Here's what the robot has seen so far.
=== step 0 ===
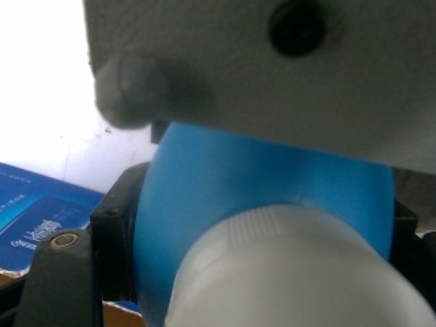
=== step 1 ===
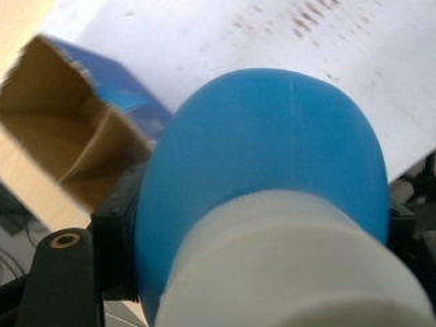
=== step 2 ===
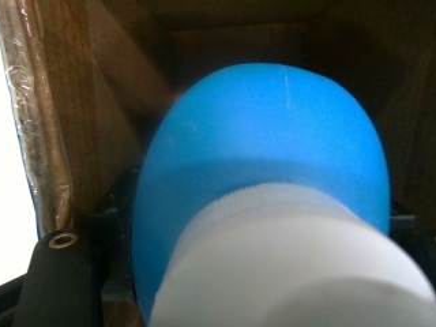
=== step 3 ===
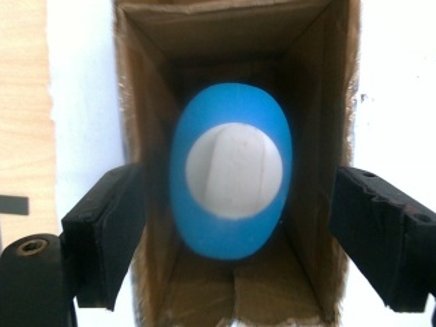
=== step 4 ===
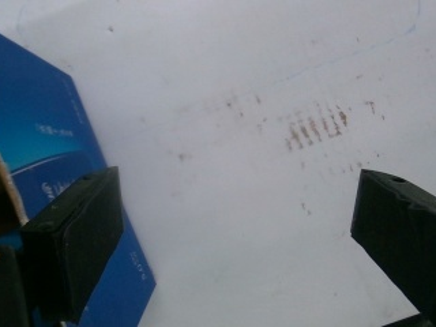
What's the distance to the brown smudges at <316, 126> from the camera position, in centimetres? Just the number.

32.5

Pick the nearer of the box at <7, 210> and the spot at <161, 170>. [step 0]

spot at <161, 170>

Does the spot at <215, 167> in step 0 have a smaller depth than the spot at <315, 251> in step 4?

Yep

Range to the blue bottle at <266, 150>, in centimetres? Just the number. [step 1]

8.3

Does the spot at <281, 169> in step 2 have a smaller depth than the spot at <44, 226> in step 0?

Yep

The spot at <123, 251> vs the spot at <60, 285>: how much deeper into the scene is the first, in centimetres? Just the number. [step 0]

2.6

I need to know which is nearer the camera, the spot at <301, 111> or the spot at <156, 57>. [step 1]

spot at <301, 111>

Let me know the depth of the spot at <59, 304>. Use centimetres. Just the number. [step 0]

5.9

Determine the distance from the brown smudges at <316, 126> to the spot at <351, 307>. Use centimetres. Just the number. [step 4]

20.8

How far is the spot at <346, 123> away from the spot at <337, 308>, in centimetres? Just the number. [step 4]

20.8

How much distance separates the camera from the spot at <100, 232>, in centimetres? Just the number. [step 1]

8.7

